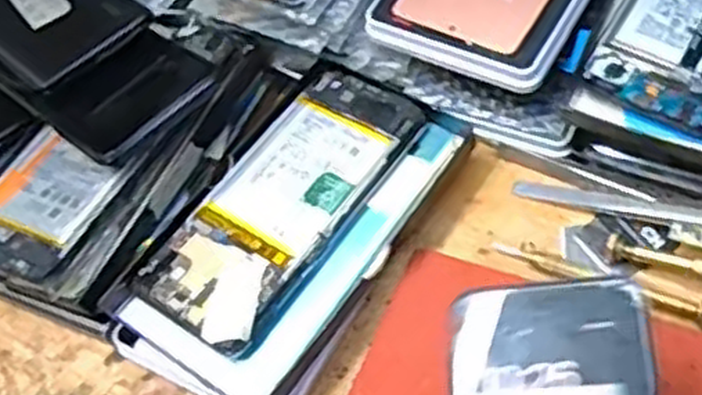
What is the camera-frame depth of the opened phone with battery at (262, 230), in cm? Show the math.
Edges: (372, 85), (184, 327)
Actual size across the line of sight: about 15.7 cm
Apparent size = sqrt((372 - 184)^2 + (327 - 85)^2) = 306 px
Focal length: about 870 px
Distance = focal length * actual size / apparent size = 870 * 15.7 / 306 = 44.6 cm
